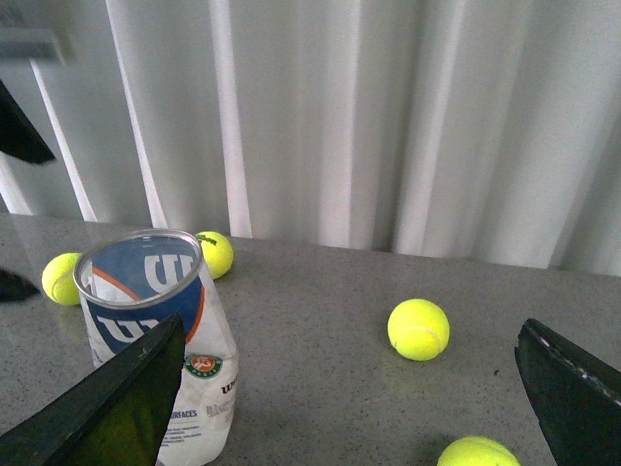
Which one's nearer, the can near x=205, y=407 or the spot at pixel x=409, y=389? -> can near x=205, y=407
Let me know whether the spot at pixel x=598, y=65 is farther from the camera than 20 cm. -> yep
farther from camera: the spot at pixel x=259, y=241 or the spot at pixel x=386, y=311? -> spot at pixel x=259, y=241
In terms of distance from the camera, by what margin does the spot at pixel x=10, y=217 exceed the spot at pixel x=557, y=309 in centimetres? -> 19.7
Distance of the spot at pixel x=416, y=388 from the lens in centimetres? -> 41.9
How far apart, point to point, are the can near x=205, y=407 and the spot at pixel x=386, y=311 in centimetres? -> 31.3
